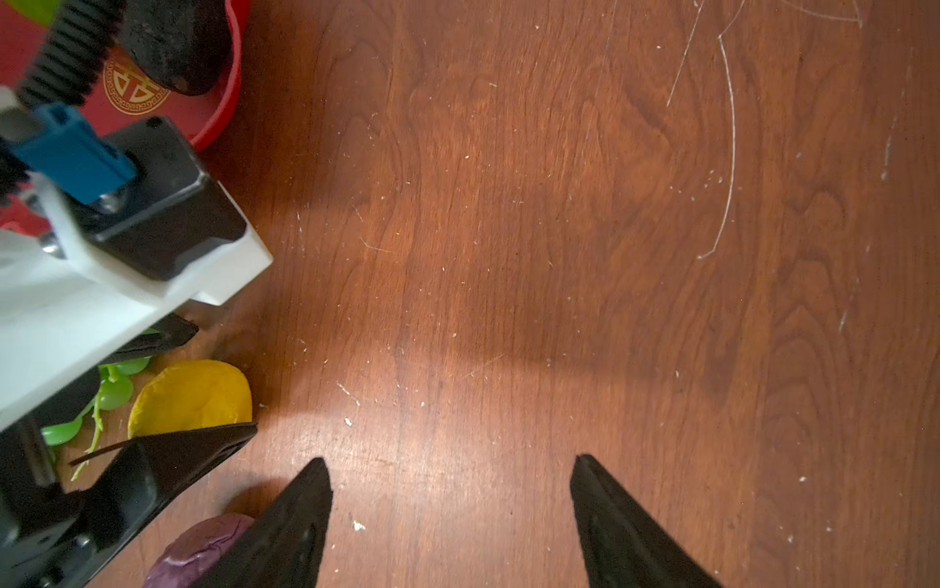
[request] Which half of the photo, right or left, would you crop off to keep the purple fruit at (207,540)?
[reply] right
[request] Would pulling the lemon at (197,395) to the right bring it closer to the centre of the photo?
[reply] yes
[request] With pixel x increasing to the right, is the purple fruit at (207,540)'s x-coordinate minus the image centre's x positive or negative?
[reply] negative
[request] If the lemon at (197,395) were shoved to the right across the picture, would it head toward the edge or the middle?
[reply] the middle
